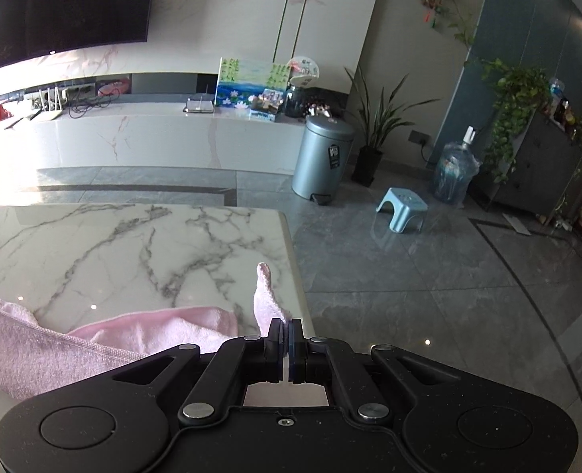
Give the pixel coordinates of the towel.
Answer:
(49, 352)

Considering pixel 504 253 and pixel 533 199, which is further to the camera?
pixel 533 199

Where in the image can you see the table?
[129,247]

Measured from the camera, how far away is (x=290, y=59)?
59.33 inches

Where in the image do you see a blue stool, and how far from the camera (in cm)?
(402, 208), 145.2 cm

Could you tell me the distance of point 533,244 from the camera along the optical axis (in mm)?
1920

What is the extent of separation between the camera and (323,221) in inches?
56.63

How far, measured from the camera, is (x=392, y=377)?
0.071 meters

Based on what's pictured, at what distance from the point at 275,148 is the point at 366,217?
24.33 inches

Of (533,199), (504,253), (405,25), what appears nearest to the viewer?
(405,25)

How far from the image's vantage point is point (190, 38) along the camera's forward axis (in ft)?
4.335

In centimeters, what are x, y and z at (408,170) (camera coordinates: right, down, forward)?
(89.3, -51.3, 211.8)

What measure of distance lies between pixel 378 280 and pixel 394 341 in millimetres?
295

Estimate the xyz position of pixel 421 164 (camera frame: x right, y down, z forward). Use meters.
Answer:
(1.017, -0.574, 2.131)

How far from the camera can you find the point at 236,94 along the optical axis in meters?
1.559

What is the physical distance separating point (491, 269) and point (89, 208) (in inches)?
73.97

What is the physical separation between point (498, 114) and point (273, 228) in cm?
226.8

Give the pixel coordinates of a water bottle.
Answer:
(456, 172)

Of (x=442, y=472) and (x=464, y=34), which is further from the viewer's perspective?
(x=464, y=34)

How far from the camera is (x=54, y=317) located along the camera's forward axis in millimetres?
347

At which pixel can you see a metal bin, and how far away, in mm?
(320, 156), 1408 mm

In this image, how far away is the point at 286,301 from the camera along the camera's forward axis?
487 millimetres
